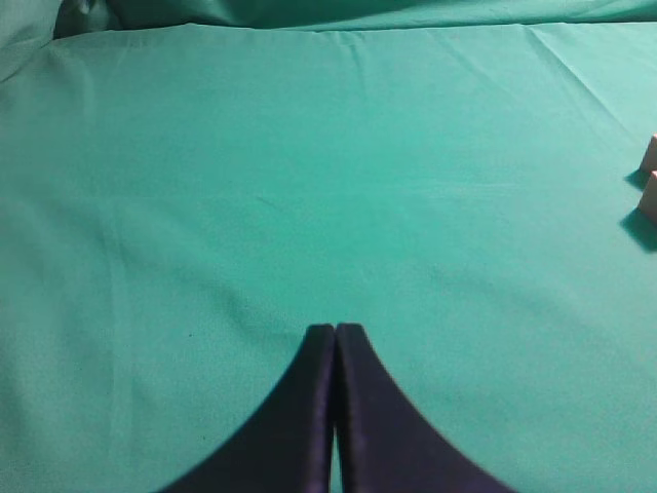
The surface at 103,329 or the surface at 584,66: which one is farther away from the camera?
the surface at 584,66
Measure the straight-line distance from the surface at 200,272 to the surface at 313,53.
roughly 12.8 inches
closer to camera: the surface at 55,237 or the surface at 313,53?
the surface at 55,237
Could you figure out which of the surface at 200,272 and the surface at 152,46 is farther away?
the surface at 152,46
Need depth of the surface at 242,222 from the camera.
roughly 14.3 inches
